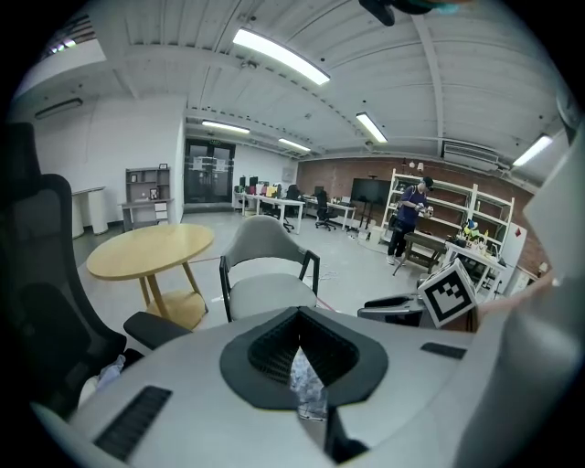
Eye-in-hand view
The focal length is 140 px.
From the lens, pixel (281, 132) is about 3699 millimetres away.
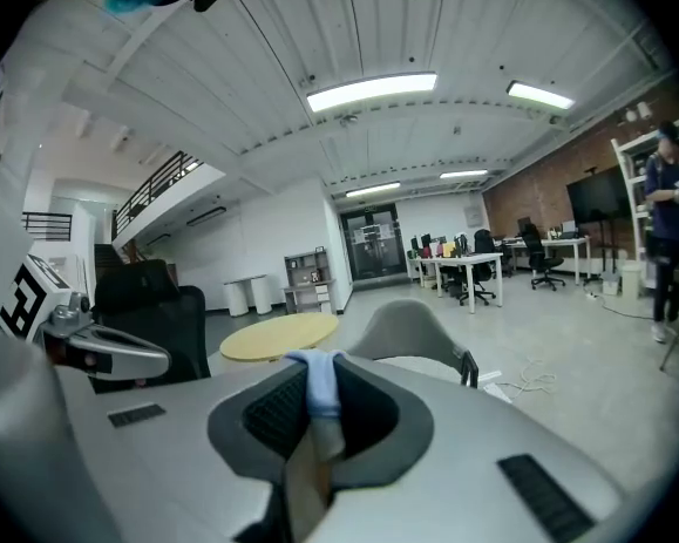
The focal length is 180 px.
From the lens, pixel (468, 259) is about 2175 millimetres away.
